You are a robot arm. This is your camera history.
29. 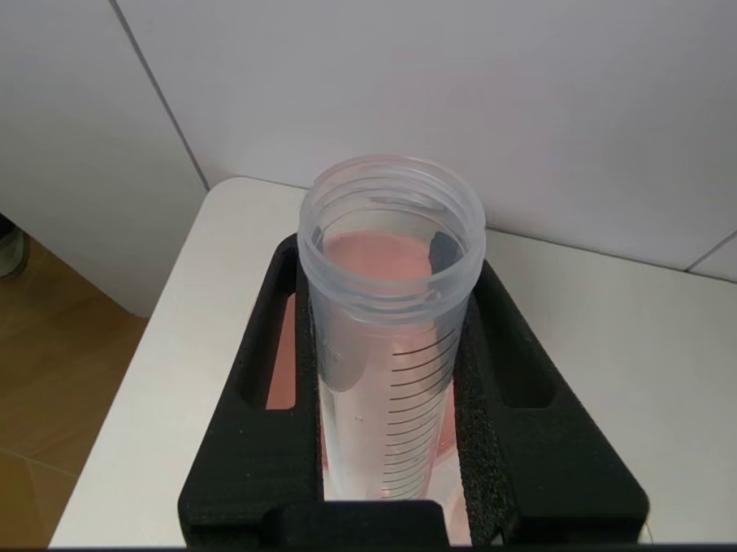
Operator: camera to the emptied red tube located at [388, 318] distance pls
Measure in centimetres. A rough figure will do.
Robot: Maybe 10 cm.
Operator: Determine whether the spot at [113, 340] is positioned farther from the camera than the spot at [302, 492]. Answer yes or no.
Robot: Yes
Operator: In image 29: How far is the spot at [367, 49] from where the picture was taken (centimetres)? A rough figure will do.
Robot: The spot at [367, 49] sits about 28 cm away.
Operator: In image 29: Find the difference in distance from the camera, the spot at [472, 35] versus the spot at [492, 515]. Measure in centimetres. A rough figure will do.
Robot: I'd say 19 cm.
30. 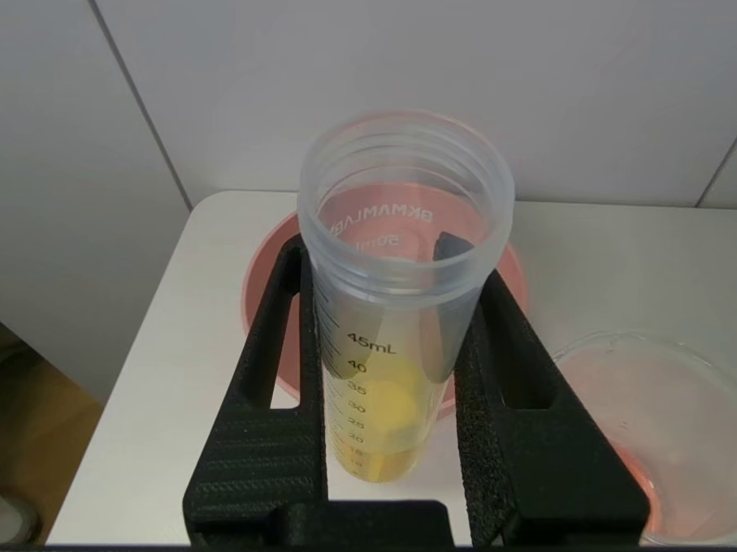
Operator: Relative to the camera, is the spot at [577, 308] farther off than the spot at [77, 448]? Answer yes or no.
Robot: No
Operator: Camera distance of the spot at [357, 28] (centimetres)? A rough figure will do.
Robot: It's 31 cm away.
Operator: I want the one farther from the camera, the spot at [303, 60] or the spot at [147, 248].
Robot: My answer is the spot at [147, 248].
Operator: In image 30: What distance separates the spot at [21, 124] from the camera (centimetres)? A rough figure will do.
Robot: 39 cm.
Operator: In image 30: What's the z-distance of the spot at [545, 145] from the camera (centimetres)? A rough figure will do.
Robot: The spot at [545, 145] sits about 37 cm away.
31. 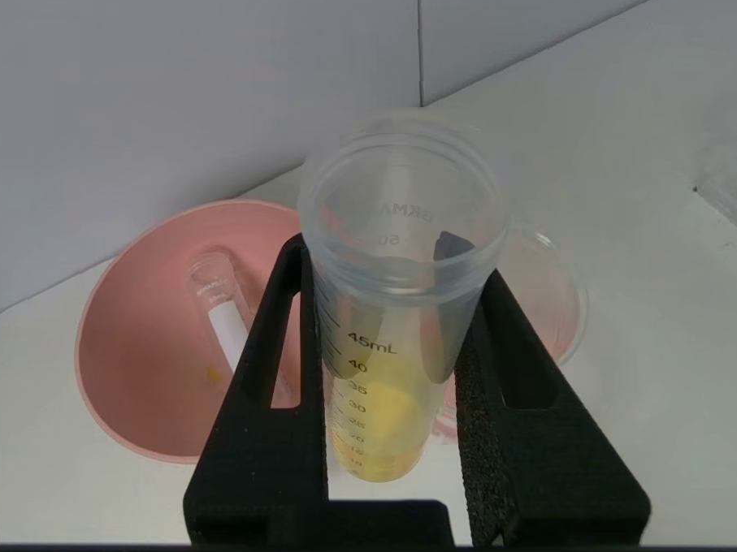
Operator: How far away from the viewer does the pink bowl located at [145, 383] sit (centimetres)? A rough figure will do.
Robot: That's 30 cm.
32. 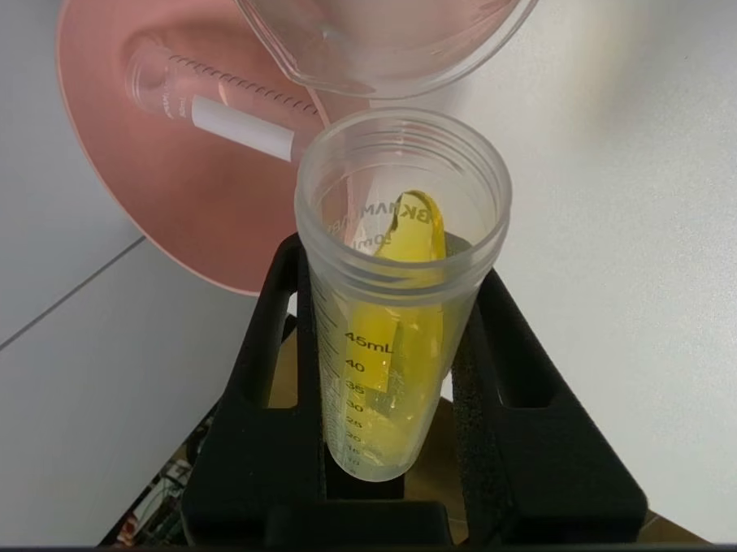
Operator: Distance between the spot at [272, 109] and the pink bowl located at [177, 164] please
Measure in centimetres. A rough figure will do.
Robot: About 8 cm apart.
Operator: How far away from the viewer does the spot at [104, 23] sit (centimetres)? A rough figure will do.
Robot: It's roughly 21 cm from the lens.
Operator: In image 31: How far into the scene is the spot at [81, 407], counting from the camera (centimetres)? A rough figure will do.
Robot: That's 33 cm.
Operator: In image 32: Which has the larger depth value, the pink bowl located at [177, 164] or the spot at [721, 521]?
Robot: I'd go with the spot at [721, 521].
